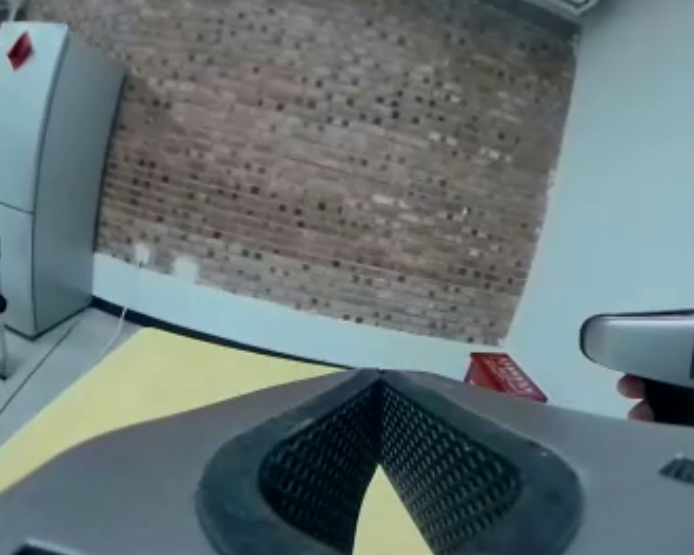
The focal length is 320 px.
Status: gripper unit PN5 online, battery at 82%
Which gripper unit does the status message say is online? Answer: The gripper unit online is PN5.
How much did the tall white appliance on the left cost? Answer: The photo can't show what it cost.
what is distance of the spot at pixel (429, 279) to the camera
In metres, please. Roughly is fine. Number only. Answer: 1.8
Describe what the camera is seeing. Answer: A dark gripper with textured pads is in front of a yellow surface, with a brick wall, a pale wall, a tall white fridge-like cabinet and a red item with white writing beyond it.
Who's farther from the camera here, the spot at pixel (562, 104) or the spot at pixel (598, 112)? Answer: spot at pixel (562, 104)
